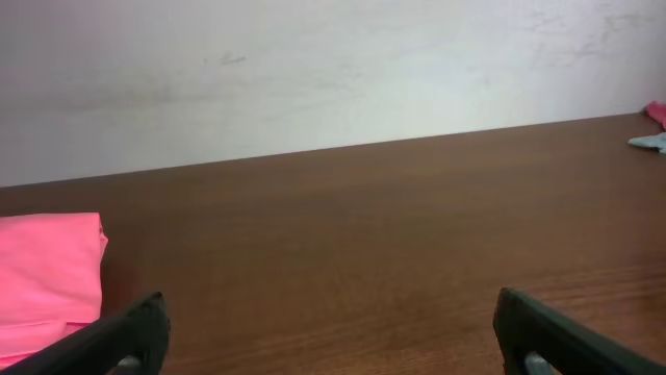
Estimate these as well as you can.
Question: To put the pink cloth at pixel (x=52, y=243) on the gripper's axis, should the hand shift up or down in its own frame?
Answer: down

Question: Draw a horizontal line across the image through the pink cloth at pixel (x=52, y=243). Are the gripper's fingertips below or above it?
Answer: below

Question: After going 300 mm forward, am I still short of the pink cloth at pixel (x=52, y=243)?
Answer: nope

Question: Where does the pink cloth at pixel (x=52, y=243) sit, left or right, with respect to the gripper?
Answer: left

